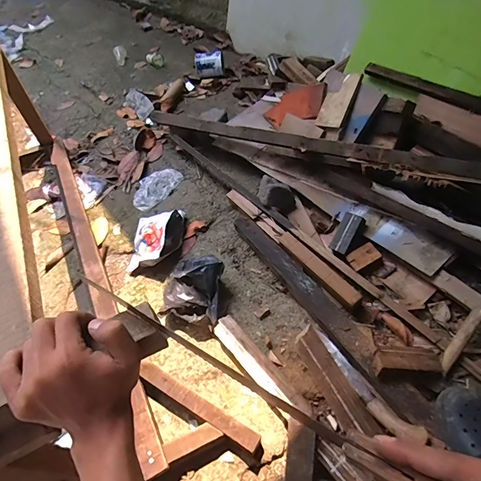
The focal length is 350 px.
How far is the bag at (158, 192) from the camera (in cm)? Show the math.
Edges: (133, 205), (181, 172)
Actual size ≈ 22.0 cm
Apparent size = sqrt((181 - 133)^2 + (205 - 172)^2) = 58 px
Distance from the camera = focal length * actual size / apparent size = 350 * 22.0 / 58 = 132.8 cm
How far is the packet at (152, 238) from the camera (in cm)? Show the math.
Edges: (183, 211), (129, 273)
Actual size ≈ 26.5 cm
Apparent size = sqrt((183 - 129)^2 + (273 - 211)^2) = 82 px
Distance from the camera = focal length * actual size / apparent size = 350 * 26.5 / 82 = 113.1 cm
